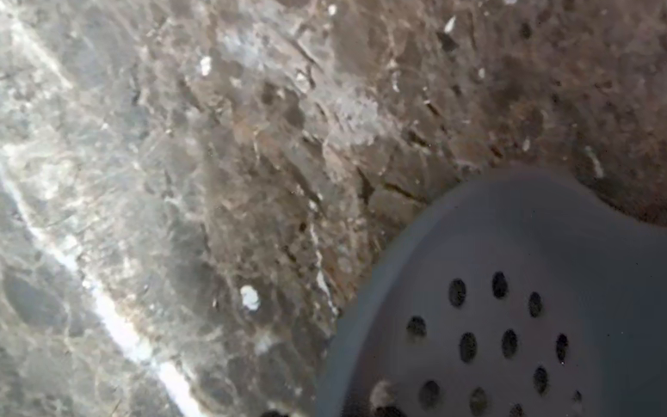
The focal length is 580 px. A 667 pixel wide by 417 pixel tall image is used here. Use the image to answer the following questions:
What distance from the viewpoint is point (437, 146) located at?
126 mm

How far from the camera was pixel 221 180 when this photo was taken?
0.400ft

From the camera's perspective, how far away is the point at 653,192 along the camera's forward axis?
0.135m

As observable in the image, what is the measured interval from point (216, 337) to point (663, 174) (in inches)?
4.20

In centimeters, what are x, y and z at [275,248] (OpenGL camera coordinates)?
(-1.3, -0.7, -12.9)

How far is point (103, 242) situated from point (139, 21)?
0.044m

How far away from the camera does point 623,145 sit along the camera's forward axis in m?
0.131

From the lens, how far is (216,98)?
11.6 centimetres

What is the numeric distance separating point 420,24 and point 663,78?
0.185 ft

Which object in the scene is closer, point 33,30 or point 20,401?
point 33,30

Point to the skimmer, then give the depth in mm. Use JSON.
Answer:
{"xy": [533, 336], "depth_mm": 128}

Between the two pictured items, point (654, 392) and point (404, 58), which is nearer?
point (404, 58)

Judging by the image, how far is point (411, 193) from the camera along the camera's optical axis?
0.129 metres

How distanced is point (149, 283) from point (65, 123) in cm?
3.6

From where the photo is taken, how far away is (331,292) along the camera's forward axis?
0.134m

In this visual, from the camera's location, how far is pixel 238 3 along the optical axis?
110 mm

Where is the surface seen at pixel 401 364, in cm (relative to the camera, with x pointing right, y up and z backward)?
(1.2, -2.5, -10.9)
